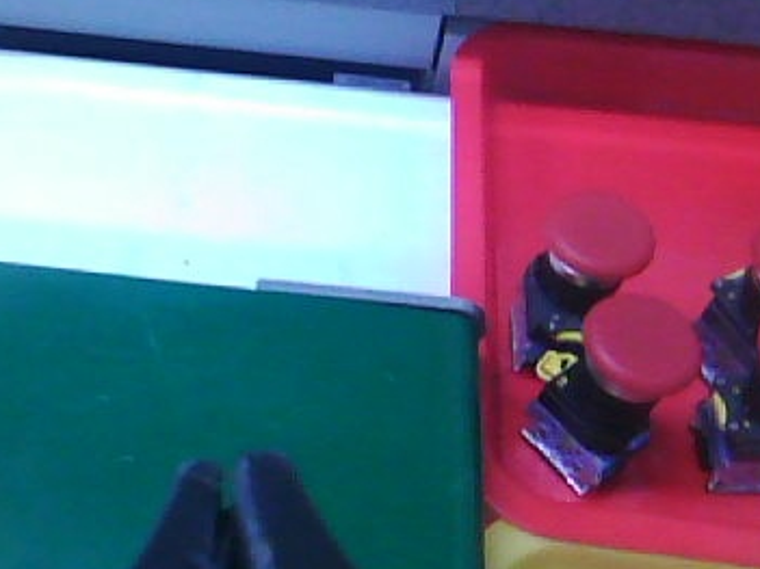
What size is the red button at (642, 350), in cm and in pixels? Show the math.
True span ~ 3.6 cm
Edge pixels: (615, 295), (664, 394)
Span in pixels = sqrt((664 - 615)**2 + (394 - 295)**2) = 110 px
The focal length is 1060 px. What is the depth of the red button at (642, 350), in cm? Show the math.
Distance = focal length * true span / span in pixels = 1060 * 3.6 / 110 = 34.7 cm
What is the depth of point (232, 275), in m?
0.460
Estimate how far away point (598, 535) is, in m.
0.355
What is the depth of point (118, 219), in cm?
47.9
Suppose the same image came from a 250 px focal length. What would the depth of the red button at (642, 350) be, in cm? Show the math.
Distance = focal length * true span / span in pixels = 250 * 3.6 / 110 = 8.2 cm
